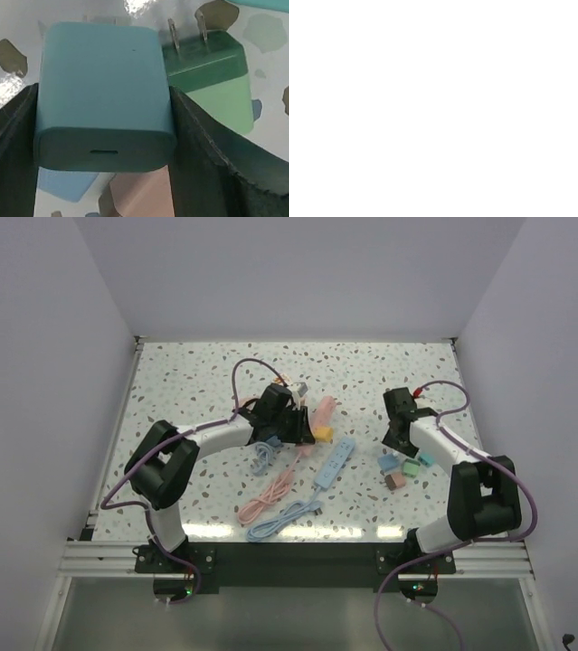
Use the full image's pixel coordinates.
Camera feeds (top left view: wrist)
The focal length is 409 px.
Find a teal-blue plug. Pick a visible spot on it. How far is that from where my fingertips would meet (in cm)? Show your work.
Where the fingertips would meet: pixel (104, 98), depth ≈ 14.9 cm
Teal-blue plug: pixel (103, 95), depth ≈ 12.6 cm
Ahead = object depth − fingertip depth = 12.6 − 14.9 = -2.3 cm
Right of the fingertips ≈ 0.0 cm
Down from the fingertips ≈ -0.4 cm
Distance = √(ahead² + right² + down²) = √((-2.3)² + 0.0² + (-0.4)²) = 2.3 cm
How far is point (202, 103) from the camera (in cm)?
17.7
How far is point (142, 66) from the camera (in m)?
0.136
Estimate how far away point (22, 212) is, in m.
0.111
